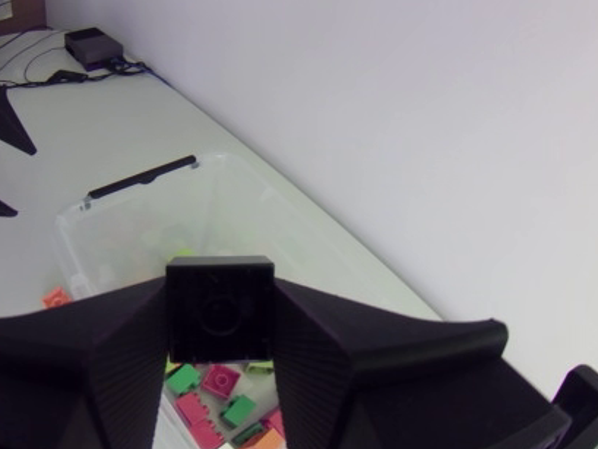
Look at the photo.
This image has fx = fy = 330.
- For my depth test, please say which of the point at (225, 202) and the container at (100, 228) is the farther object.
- The farther one is the point at (225, 202).
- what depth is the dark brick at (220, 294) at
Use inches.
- I'd say 3.7 in.
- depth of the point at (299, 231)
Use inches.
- I'd estimate 11.5 in.
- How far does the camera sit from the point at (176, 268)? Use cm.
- Around 9.1 cm.
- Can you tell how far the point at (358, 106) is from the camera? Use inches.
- The camera is 18.0 in from the point at (358, 106).
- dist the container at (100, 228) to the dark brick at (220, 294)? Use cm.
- Somewhere around 21.6 cm.
